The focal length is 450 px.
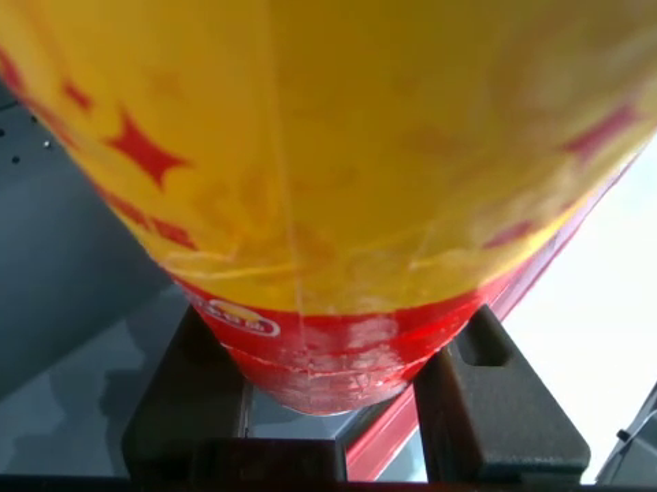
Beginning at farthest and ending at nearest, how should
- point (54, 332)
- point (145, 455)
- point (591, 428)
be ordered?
point (591, 428)
point (54, 332)
point (145, 455)

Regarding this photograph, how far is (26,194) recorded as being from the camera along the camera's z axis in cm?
29.3

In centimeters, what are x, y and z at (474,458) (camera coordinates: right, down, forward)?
(2.2, 3.2, 6.9)

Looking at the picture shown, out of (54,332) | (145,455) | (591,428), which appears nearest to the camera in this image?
(145,455)

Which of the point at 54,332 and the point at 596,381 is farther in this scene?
the point at 596,381

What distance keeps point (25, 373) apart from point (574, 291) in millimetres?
440

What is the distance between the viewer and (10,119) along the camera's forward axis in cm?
28.6

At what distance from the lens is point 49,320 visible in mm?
244

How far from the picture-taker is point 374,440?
9.51 inches

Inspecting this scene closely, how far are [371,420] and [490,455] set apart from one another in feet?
0.623

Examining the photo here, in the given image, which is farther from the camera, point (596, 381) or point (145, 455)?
point (596, 381)

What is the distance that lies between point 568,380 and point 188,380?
0.390 m

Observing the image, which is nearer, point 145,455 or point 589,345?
point 145,455

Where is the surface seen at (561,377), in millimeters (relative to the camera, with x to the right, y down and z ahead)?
(192, 110, 385)

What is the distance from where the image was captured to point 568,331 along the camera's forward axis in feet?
1.342

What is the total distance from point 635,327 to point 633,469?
0.138m

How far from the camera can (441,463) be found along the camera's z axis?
3.20 inches

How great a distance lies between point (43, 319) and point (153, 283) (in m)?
0.065

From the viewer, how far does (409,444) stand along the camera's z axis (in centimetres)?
26.8

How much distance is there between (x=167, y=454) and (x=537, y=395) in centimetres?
6.1

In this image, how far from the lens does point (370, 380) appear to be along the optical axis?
3.12 inches

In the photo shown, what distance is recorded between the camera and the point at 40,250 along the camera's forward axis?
0.269 metres

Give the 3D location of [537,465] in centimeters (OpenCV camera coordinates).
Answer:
(3.1, 3.2, 6.8)
